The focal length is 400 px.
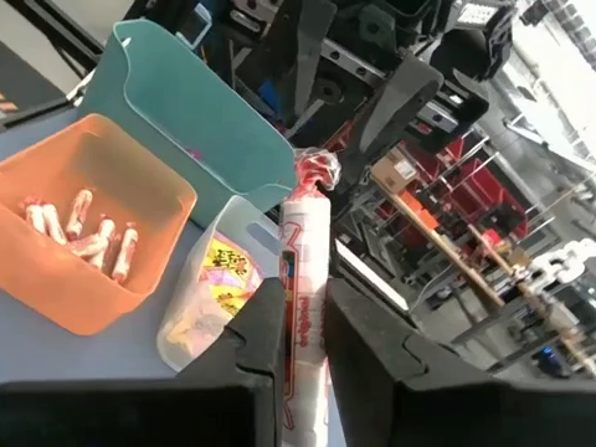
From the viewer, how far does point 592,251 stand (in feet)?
10.747

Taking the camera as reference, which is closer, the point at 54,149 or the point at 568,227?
the point at 54,149

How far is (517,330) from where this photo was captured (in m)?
3.881

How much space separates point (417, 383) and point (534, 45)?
15.572 feet

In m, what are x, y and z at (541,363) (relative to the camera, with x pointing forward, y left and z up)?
(4.842, -2.807, -1.618)

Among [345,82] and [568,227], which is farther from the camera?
[568,227]

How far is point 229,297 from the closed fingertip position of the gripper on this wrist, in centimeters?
26.5

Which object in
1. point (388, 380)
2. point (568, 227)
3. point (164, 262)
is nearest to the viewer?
point (388, 380)

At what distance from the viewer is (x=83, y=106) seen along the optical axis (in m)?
0.429

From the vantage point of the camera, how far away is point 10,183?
0.895ft

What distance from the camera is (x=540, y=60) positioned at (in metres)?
3.971

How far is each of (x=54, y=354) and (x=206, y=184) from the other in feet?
0.801

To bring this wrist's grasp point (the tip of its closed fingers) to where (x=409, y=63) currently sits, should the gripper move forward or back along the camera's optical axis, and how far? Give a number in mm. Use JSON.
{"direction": "forward", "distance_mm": 125}

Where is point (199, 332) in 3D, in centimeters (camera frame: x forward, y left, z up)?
(30.2, 7.6, -8.3)

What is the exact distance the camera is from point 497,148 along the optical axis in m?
4.666

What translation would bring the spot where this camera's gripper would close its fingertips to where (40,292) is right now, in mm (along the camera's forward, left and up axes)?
(142, 172, -27)

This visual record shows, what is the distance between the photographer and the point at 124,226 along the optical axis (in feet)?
1.256

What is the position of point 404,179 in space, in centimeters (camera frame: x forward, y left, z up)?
(291.3, -74.2, 31.2)

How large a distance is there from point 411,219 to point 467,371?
3172mm

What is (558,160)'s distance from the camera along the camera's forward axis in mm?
4523

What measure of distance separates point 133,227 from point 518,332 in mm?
4248

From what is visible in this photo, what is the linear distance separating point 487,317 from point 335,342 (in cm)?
396.4

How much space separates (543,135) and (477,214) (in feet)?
3.668

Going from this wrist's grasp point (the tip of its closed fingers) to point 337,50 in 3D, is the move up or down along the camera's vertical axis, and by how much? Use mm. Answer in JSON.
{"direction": "up", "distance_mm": 126}

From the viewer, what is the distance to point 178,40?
53.3 cm

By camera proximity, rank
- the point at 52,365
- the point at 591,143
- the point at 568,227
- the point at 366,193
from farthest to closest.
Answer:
1. the point at 568,227
2. the point at 591,143
3. the point at 366,193
4. the point at 52,365

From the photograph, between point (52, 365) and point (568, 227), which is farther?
point (568, 227)
